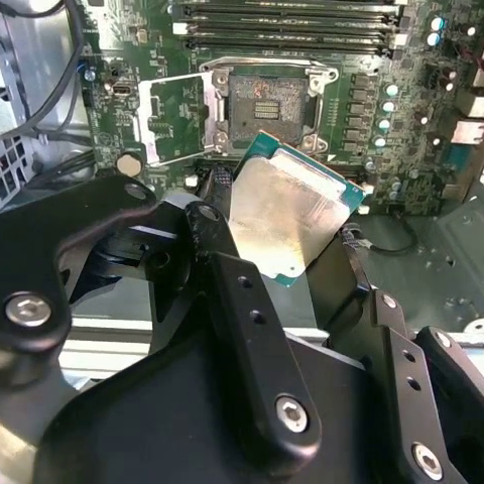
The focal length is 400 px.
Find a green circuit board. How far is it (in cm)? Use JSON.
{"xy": [339, 78], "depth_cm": 29.6}
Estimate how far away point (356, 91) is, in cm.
29.7
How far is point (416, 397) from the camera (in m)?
0.080
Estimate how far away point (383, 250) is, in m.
0.323
